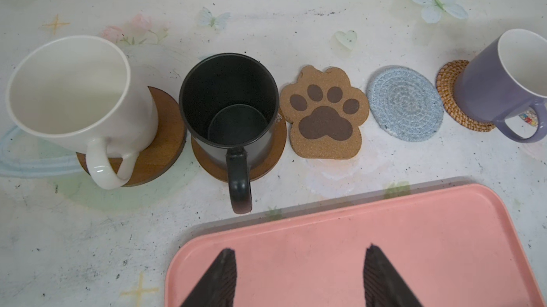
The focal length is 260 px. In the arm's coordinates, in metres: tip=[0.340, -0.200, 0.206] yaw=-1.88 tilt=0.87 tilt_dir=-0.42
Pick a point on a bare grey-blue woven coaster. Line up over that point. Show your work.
Bare grey-blue woven coaster: pixel (404, 102)
Going straight down, the gripper lands at: (280, 244)
Gap right in the image ≈ 0.164 m
Gap up in the image ≈ 0.163 m
Image right, in the arm's axes = (cos(yaw), sin(yaw)) = (cos(-1.88), sin(-1.88)) = (-0.304, -0.953)
Image up, in the arm's axes = (-sin(yaw), cos(yaw)) = (0.953, -0.304)
Move = gap right × image right + gap up × image up = 0.164 × (-0.304, -0.953) + 0.163 × (0.953, -0.304) = (0.105, -0.206) m
Goal = tip + move = (0.340, -0.200) + (0.105, -0.206) = (0.445, -0.406) m
Length of the move = √(0.105² + (-0.206)²) = 0.231 m
Already lined up (within 0.02 m)? 0.231 ≥ 0.02, so no
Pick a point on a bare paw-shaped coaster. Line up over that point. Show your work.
Bare paw-shaped coaster: pixel (323, 112)
Going straight down, the gripper lands at: (280, 244)
Gap right in the image ≈ 0.051 m
Gap up in the image ≈ 0.143 m
Image right, in the arm's axes = (cos(yaw), sin(yaw)) = (cos(-1.88), sin(-1.88)) = (-0.304, -0.953)
Image up, in the arm's axes = (-sin(yaw), cos(yaw)) = (0.953, -0.304)
Move = gap right × image right + gap up × image up = 0.051 × (-0.304, -0.953) + 0.143 × (0.953, -0.304) = (0.121, -0.092) m
Goal = tip + move = (0.340, -0.200) + (0.121, -0.092) = (0.461, -0.292) m
Length of the move = √(0.121² + (-0.092)²) = 0.152 m
Already lined up (within 0.02 m)? 0.152 ≥ 0.02, so no
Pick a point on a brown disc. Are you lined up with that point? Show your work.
Brown disc: pixel (167, 140)
Going straight down, the gripper lands at: (280, 244)
Gap right in the image ≈ -0.127 m
Gap up in the image ≈ 0.099 m
Image right, in the arm's axes = (cos(yaw), sin(yaw)) = (cos(-1.88), sin(-1.88)) = (-0.304, -0.953)
Image up, in the arm's axes = (-sin(yaw), cos(yaw)) = (0.953, -0.304)
Move = gap right × image right + gap up × image up = -0.127 × (-0.304, -0.953) + 0.099 × (0.953, -0.304) = (0.133, 0.091) m
Goal = tip + move = (0.340, -0.200) + (0.133, 0.091) = (0.473, -0.109) m
Length of the move = √(0.133² + 0.091²) = 0.161 m
Lined up (within 0.02 m)? 0.161 ≥ 0.02, so no
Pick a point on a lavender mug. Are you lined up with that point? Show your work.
Lavender mug: pixel (510, 85)
Going straight down, the gripper lands at: (280, 244)
Gap right in the image ≈ 0.245 m
Gap up in the image ≈ 0.149 m
Image right, in the arm's axes = (cos(yaw), sin(yaw)) = (cos(-1.88), sin(-1.88)) = (-0.304, -0.953)
Image up, in the arm's axes = (-sin(yaw), cos(yaw)) = (0.953, -0.304)
Move = gap right × image right + gap up × image up = 0.245 × (-0.304, -0.953) + 0.149 × (0.953, -0.304) = (0.068, -0.279) m
Goal = tip + move = (0.340, -0.200) + (0.068, -0.279) = (0.408, -0.479) m
Length of the move = √(0.068² + (-0.279)²) = 0.287 m
Lined up (within 0.02 m)? 0.287 ≥ 0.02, so no
